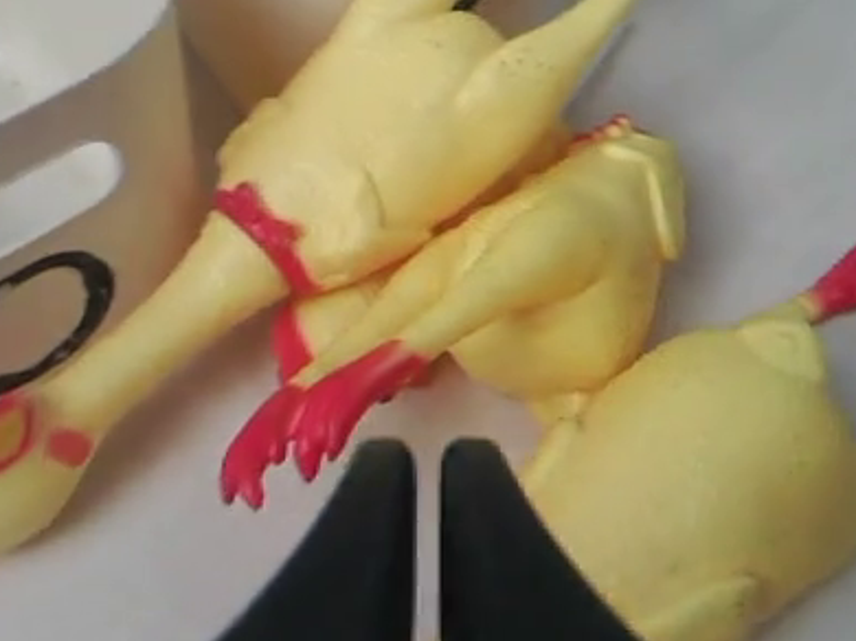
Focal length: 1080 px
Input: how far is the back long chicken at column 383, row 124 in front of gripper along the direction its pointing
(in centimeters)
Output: ~26.6 cm
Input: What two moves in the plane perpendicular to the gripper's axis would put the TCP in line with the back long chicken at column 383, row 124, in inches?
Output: left by 0.6 in, down by 1.1 in
